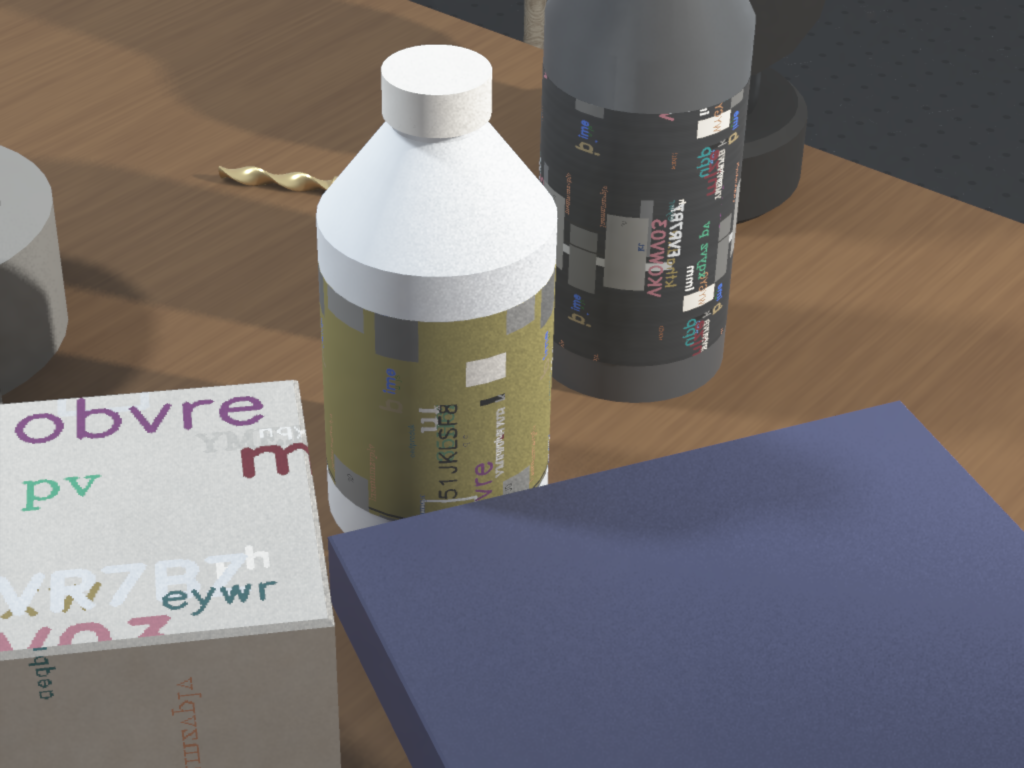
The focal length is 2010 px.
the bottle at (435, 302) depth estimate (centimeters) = 54.8
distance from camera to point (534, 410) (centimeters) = 58.9
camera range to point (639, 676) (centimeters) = 52.8
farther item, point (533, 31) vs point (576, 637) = point (533, 31)
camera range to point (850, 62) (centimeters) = 290.7
